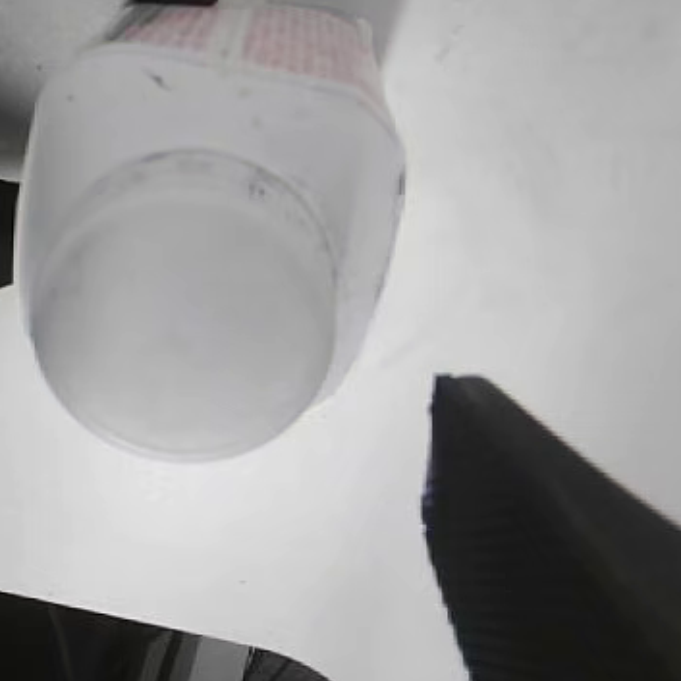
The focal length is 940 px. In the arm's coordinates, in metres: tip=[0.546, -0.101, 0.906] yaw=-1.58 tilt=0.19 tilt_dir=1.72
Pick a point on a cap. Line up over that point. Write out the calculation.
Cap: at (178, 305)
Where the gripper would land: (200, 442)
Gap right in the image ≈ -0.002 m
Gap up in the image ≈ 0.019 m
Image right, in the arm's axes = (cos(yaw), sin(yaw)) = (cos(-1.58), sin(-1.58)) = (-0.009, -1.000)
Image up, in the arm's axes = (-sin(yaw), cos(yaw)) = (1.000, -0.009)
Move = gap right · image right + gap up · image up = -0.002 · (-0.009, -1.000) + 0.019 · (1.000, -0.009) = (0.019, 0.002) m
New position = tip + move = (0.546, -0.101) + (0.019, 0.002) = (0.565, -0.099) m
Length of the move = √(0.019² + 0.002²) = 0.019 m
Lined up before the move (within 0.02 m)? 0.019 < 0.02, so yes
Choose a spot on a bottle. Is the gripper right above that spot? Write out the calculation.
Bottle: at (359, 172)
Where the gripper would land: (200, 442)
Gap right in the image ≈ 0.019 m
Gap up in the image ≈ 0.027 m
Image right, in the arm's axes = (cos(yaw), sin(yaw)) = (cos(-1.58), sin(-1.58)) = (-0.009, -1.000)
Image up, in the arm's axes = (-sin(yaw), cos(yaw)) = (1.000, -0.009)
Move = gap right · image right + gap up · image up = 0.019 · (-0.009, -1.000) + 0.027 · (1.000, -0.009) = (0.027, -0.019) m
New position = tip + move = (0.546, -0.101) + (0.027, -0.019) = (0.573, -0.120) m
Length of the move = √(0.027² + (-0.019)²) = 0.033 m
Lined up (within 0.02 m)? 0.033 ≥ 0.02, so no
